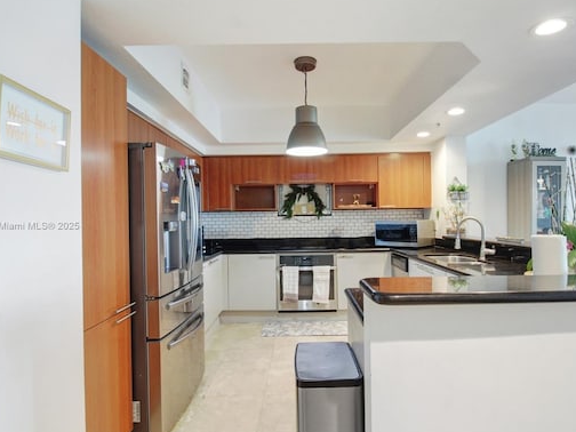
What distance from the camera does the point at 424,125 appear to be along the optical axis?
343cm

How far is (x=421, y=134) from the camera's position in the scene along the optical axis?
3842 millimetres

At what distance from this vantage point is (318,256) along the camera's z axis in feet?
13.7

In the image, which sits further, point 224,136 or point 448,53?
point 224,136

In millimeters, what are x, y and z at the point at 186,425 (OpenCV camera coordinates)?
(-639, 1332, 2111)

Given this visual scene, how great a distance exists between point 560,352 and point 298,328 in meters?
3.08

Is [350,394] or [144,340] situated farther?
[144,340]

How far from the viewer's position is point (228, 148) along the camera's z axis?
4.44 metres

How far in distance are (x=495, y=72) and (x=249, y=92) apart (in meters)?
2.31

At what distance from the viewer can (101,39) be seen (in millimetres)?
1777

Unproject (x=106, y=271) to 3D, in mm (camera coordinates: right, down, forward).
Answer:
(-887, 275, 1672)

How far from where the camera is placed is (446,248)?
3.98 metres

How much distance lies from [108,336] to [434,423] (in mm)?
1506

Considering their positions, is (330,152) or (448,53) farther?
(330,152)

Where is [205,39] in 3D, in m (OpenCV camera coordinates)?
(-0.43, -0.91, 1.79)

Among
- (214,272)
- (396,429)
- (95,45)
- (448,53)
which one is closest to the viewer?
(396,429)

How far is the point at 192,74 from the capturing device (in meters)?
3.06

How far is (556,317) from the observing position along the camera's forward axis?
3.48ft

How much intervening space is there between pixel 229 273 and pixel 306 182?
5.07 feet

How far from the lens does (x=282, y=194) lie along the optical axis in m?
4.73

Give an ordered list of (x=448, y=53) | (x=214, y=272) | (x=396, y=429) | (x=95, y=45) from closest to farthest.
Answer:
1. (x=396, y=429)
2. (x=95, y=45)
3. (x=448, y=53)
4. (x=214, y=272)

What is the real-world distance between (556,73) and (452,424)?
2.29 m

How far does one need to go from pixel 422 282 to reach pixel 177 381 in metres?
1.75
